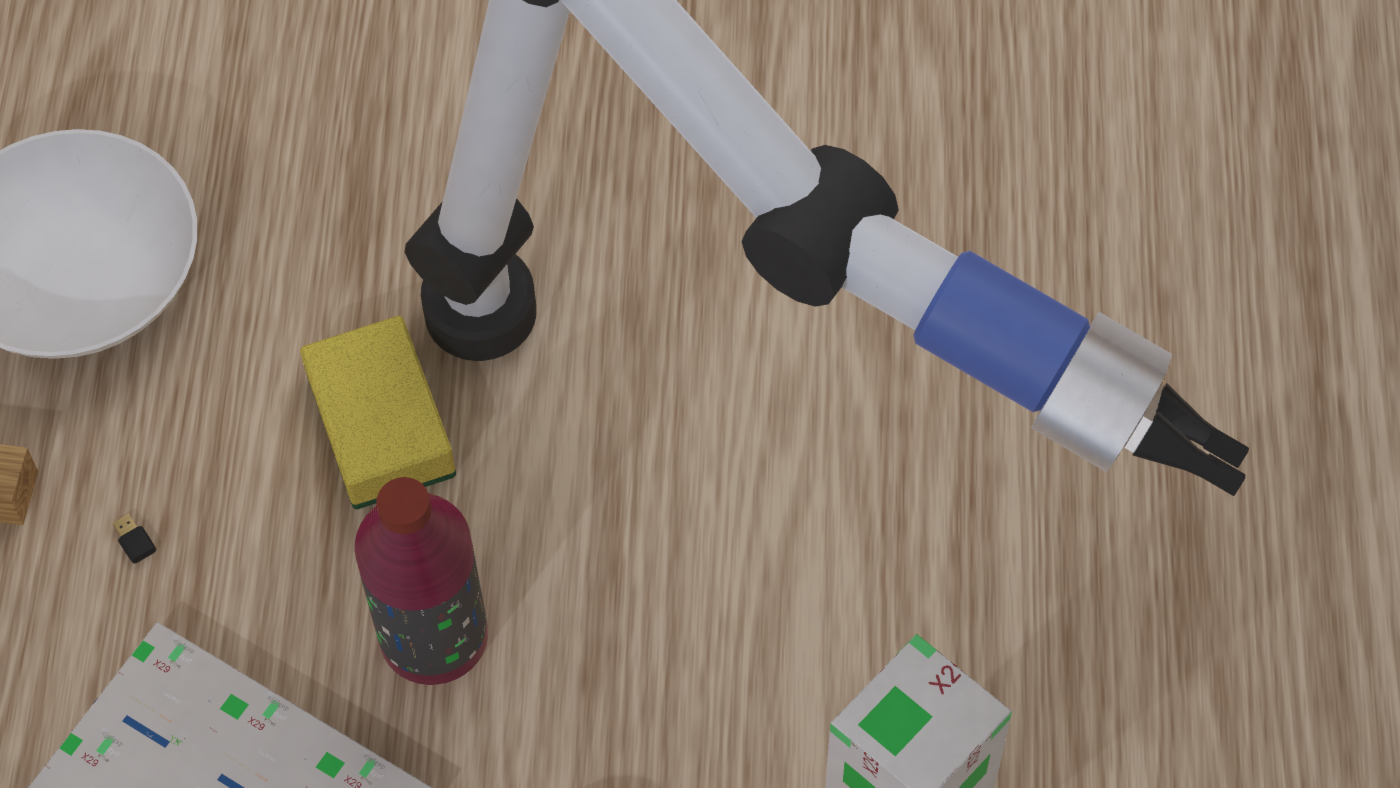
| deeper object, the bowl at x=88, y=241 vs the bottle at x=421, y=584 | the bowl |
| the sponge at x=377, y=409 camera depth | 1.80 metres |
| the plug at x=134, y=539 depth from viewpoint | 1.79 metres |
| the spot at x=1002, y=409 z-depth | 1.84 metres |
| camera-to-spot at x=48, y=355 distance | 1.81 metres |
